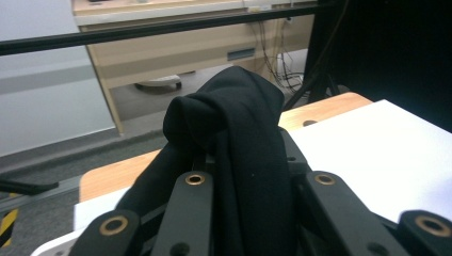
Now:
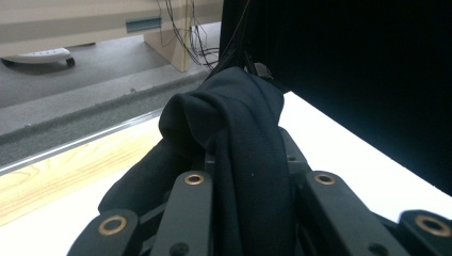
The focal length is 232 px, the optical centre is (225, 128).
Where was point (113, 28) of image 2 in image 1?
[218, 57]
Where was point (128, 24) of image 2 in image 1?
[229, 54]
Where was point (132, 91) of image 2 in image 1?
hidden
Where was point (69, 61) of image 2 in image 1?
[178, 84]
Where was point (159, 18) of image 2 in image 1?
[253, 48]
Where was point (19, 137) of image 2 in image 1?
[147, 138]
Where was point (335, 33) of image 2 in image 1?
[428, 53]
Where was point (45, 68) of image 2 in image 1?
[161, 90]
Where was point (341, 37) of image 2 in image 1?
[436, 56]
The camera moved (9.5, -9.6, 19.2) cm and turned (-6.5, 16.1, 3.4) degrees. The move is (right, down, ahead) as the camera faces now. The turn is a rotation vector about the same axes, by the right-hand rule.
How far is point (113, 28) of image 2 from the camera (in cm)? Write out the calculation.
Same point in image 1: (218, 57)
Lens distortion: small
Without the rotation = (218, 57) rotated by (6.5, -16.1, -3.4) degrees = (143, 25)
Parallax in x = 143 - 113 = 30 px
Pixels from centre = 143 - 225 = -82 px
Depth = (focal length × move right - pixels from centre × move ahead) / parallax = (232 × 9.5 - (-82) × 19.2) / 30 = (2204 - (-1574.4)) / 30 = 3778.4 / 30 = 125.9 cm
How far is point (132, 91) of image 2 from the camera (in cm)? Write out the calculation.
Same point in image 1: hidden, so can't triangulate
Estimated depth ≈ 149.5 cm
